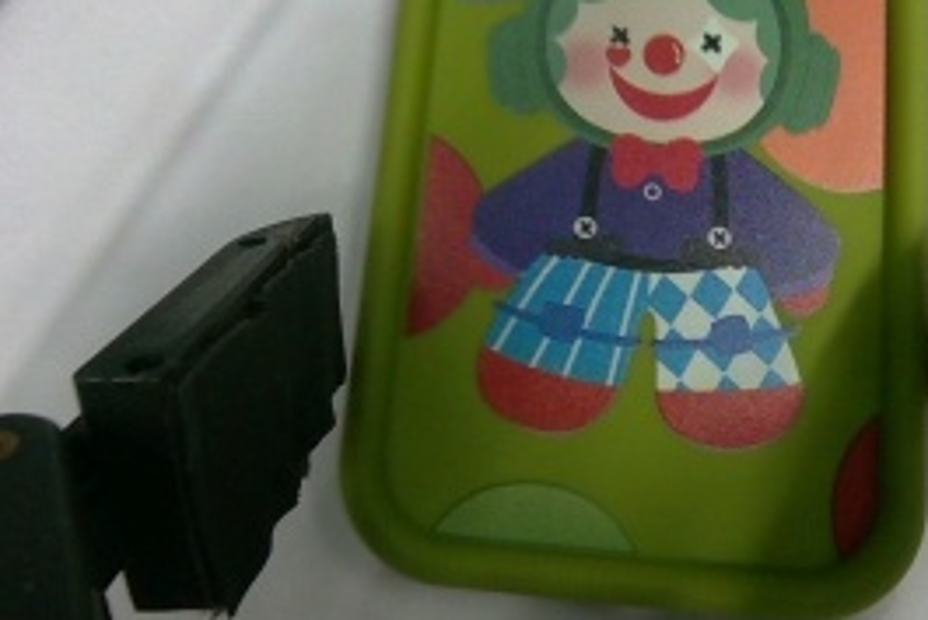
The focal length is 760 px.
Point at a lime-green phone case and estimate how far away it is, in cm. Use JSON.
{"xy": [635, 429], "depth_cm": 8.7}
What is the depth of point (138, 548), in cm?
6.4
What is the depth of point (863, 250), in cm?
10.0
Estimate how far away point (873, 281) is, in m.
0.097
